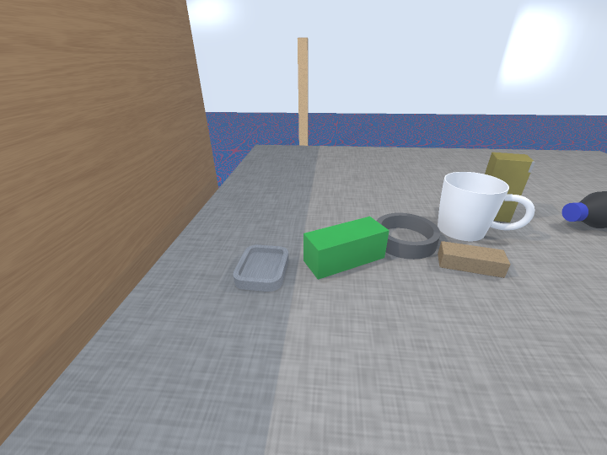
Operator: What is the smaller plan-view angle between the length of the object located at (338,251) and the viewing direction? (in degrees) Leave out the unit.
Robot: 65
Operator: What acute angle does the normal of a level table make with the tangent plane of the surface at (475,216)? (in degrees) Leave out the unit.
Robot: 6
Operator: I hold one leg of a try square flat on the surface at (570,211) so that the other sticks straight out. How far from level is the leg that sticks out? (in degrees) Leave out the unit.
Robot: 0
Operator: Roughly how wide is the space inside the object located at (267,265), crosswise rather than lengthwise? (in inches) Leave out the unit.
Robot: 1.9
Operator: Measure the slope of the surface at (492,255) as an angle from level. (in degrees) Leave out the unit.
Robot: 0
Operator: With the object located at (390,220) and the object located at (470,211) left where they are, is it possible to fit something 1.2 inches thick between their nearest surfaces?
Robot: no
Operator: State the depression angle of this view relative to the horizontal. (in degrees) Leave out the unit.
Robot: 31
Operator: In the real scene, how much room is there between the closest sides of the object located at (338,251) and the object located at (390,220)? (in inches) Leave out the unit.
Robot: 0.4
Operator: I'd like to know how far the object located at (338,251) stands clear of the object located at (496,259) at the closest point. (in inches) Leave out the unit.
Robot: 2.9
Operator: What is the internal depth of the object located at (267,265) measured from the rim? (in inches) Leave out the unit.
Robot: 0.3
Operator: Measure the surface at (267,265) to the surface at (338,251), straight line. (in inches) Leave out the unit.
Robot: 3.9
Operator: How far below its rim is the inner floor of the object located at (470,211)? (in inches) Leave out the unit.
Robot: 3.2
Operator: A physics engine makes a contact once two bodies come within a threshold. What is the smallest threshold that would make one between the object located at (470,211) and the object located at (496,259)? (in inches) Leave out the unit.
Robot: 1.8
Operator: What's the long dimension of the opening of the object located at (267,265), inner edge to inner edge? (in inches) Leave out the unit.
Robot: 2.5
